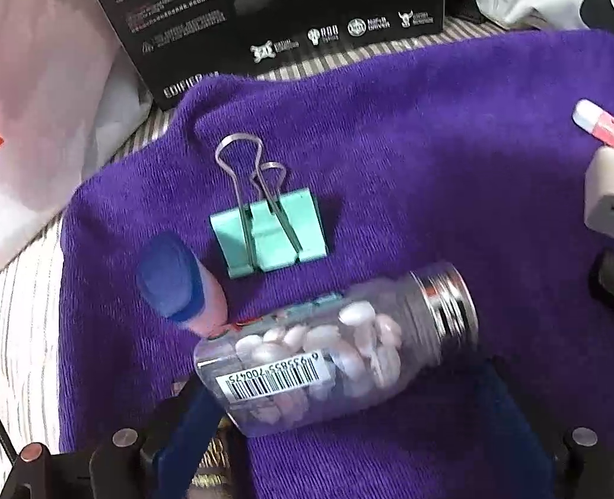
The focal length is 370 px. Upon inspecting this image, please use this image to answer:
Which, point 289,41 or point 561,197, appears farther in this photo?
point 289,41

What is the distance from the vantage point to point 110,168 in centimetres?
15.7

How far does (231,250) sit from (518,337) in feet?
0.372

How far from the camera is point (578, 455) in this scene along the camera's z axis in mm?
52

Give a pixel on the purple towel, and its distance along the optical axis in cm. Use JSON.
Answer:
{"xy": [449, 161], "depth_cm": 15.2}

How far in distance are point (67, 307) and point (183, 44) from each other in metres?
0.162

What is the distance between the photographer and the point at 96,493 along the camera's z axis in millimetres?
51

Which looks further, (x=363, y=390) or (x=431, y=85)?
(x=431, y=85)

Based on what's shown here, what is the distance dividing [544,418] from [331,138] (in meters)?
0.143

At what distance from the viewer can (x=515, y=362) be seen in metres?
0.107

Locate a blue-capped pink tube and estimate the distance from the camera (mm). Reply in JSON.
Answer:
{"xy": [182, 289], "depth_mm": 113}

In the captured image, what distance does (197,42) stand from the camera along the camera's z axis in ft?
0.631

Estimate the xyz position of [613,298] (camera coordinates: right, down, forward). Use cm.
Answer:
(11.2, 1.7, 9.8)

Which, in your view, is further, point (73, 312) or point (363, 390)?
point (73, 312)

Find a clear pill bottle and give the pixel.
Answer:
[336, 352]

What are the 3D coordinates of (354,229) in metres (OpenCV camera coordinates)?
(0.019, -0.008, 0.146)

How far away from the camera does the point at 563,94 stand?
0.153 meters

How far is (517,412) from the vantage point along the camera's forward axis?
0.236 feet

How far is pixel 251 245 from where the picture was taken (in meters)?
0.140

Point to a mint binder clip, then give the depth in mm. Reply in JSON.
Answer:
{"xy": [270, 235], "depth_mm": 139}

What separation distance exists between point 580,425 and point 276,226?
13.5 centimetres
